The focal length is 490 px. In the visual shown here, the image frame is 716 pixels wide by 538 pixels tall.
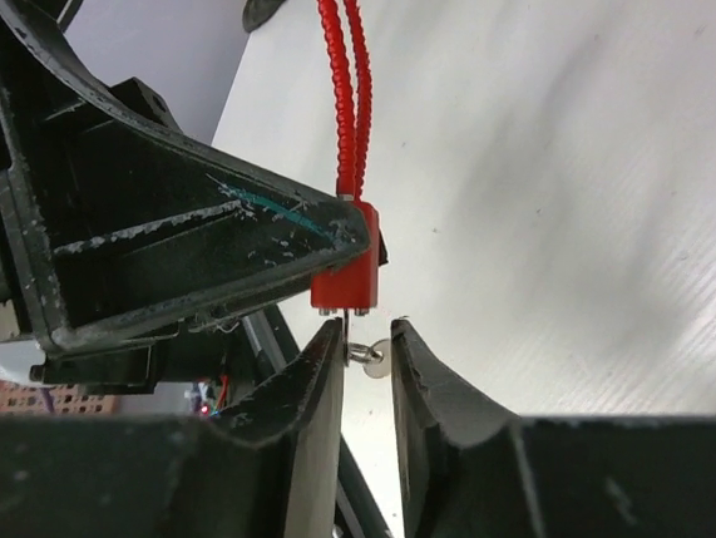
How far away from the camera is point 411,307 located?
287 millimetres

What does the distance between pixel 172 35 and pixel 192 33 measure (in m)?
0.023

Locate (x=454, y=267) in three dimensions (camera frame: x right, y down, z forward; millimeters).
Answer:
(53, -1, 265)

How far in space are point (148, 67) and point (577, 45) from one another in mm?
526

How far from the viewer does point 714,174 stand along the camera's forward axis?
170 mm

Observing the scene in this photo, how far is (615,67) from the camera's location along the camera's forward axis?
0.205m

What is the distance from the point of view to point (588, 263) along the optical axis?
0.203 m

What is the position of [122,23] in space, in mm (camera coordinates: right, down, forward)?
(-263, -274, 551)

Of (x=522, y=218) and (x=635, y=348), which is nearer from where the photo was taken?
(x=635, y=348)

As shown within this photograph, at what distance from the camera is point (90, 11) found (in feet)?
1.751

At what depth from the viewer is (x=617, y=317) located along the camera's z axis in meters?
0.191

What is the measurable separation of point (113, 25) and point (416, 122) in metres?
0.432

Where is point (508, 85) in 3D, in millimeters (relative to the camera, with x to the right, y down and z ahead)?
(78, -95, 251)

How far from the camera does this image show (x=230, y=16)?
0.593 m

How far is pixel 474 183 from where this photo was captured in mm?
261

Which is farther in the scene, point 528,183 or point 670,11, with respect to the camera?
point 528,183

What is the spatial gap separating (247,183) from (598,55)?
0.173 metres

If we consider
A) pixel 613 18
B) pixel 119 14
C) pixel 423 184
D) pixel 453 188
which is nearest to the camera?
pixel 613 18

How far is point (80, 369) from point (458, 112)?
0.321 m

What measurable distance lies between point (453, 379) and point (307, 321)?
0.291m

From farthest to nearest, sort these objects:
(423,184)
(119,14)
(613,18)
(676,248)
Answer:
(119,14) → (423,184) → (613,18) → (676,248)

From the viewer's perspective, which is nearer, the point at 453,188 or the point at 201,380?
the point at 453,188

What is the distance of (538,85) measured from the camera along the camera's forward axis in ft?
0.775
